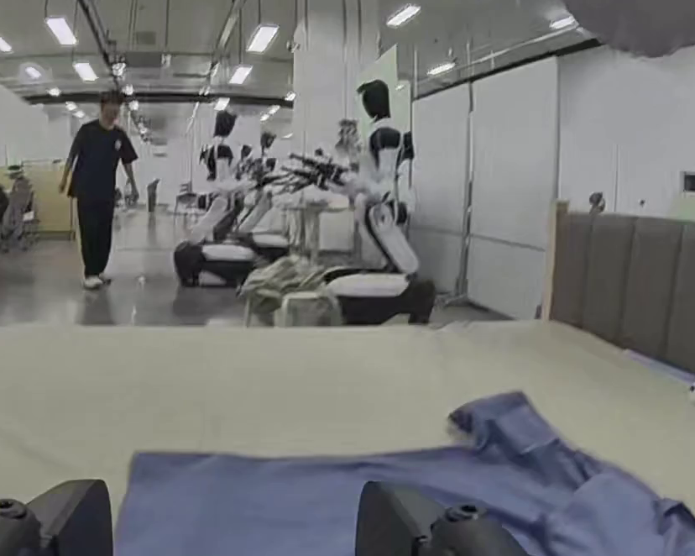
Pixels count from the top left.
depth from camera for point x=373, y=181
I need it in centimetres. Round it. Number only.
275
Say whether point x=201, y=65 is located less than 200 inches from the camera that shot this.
nope
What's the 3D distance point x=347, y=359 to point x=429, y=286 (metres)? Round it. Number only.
2.06
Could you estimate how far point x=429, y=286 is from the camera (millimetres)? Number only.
2995
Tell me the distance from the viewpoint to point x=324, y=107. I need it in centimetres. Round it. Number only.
626
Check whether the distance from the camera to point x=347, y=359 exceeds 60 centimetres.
yep
